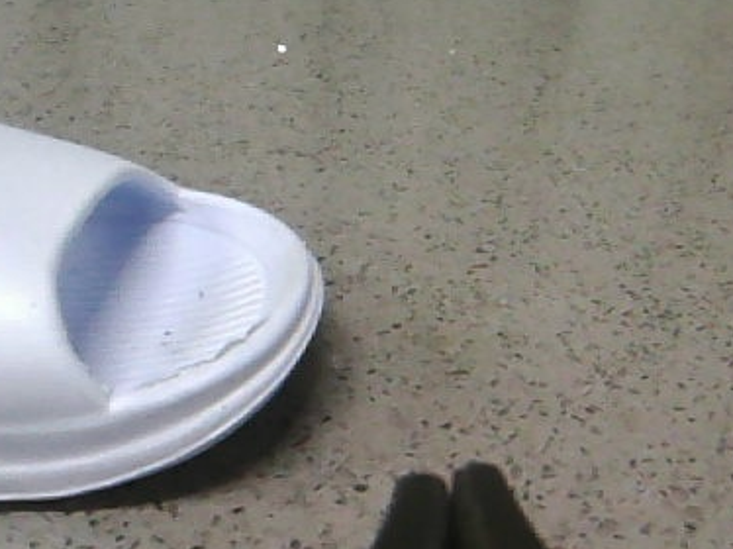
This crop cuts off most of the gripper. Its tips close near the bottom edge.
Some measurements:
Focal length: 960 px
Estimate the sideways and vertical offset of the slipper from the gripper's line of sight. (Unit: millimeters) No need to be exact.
left 73 mm, then up 3 mm
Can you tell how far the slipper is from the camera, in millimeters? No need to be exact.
175 mm
